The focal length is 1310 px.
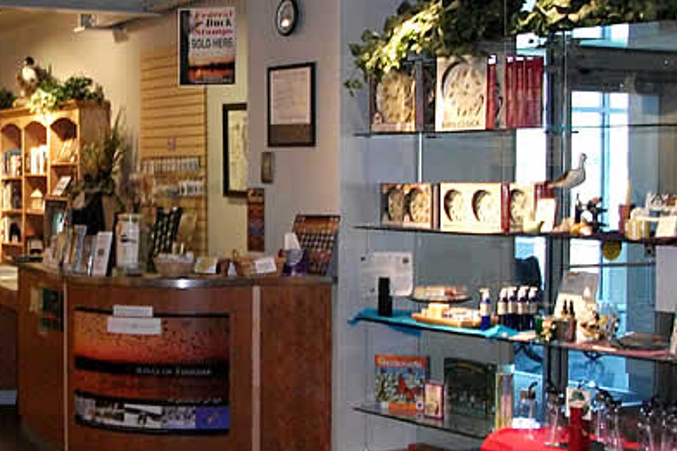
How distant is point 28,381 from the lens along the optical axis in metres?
8.07

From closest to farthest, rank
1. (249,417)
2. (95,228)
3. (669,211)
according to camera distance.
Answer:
(669,211)
(249,417)
(95,228)

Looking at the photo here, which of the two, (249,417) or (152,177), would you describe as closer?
(249,417)

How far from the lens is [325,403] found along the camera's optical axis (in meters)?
7.27

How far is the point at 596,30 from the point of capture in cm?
620

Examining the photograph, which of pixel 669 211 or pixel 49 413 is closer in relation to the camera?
pixel 669 211

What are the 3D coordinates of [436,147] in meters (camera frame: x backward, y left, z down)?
(-7.19, -0.52, -0.42)

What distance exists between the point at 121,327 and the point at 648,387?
107 inches

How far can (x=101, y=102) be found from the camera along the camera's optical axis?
38.9 ft

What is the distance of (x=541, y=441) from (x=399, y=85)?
1976 mm

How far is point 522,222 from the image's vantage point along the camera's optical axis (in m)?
6.52

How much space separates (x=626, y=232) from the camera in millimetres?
5978

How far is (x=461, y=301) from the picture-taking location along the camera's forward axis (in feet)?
23.1

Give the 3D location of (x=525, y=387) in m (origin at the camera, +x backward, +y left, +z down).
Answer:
(-6.82, -0.95, 0.83)

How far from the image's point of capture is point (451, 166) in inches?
280

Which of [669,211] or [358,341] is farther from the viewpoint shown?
[358,341]

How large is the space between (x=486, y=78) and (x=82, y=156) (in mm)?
5832

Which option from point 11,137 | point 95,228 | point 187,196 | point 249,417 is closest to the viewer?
point 249,417

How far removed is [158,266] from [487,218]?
1927 millimetres

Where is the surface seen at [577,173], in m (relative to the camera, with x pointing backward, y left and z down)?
(-6.37, -1.13, -0.25)

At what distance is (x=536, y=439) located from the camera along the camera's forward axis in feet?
21.4

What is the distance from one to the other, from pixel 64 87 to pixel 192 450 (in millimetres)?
6047

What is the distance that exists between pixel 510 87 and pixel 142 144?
5.38 m
